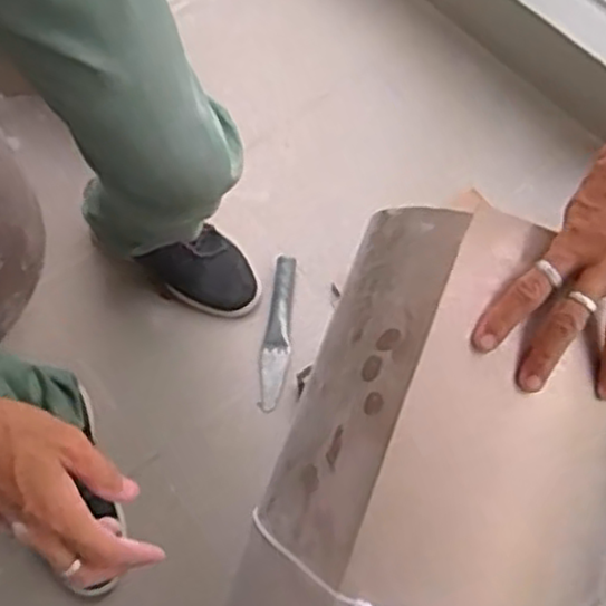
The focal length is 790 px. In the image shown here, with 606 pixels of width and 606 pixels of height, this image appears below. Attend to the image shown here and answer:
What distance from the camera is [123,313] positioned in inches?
40.38

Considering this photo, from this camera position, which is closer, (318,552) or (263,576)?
(318,552)

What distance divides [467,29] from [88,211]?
0.67 m

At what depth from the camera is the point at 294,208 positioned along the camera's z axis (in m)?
1.12

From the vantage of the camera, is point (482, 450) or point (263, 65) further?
point (263, 65)

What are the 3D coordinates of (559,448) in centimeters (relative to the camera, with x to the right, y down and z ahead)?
(16.6, 9.4, 51.3)

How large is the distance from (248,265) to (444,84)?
43.1 cm

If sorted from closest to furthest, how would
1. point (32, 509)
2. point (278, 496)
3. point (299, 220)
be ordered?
point (32, 509) < point (278, 496) < point (299, 220)

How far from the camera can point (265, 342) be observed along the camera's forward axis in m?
1.01

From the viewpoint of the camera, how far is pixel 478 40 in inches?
48.49

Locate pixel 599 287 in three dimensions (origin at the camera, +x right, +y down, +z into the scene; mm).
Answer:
(178, -9, 482)

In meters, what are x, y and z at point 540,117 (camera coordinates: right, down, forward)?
(0.336, -0.262, 1.143)

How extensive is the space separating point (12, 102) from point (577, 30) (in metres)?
0.82

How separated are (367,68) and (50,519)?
967 mm

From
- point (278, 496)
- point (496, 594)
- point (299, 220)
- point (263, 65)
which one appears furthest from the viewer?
point (263, 65)

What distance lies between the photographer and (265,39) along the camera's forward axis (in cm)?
127.3

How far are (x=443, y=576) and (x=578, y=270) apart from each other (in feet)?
0.68

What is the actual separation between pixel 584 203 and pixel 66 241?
77.2cm

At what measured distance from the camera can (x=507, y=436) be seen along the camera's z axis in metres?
0.51

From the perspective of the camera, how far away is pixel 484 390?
506 mm

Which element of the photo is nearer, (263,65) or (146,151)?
(146,151)

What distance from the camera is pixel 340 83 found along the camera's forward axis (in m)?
1.24

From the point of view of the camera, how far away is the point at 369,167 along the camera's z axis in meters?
1.15
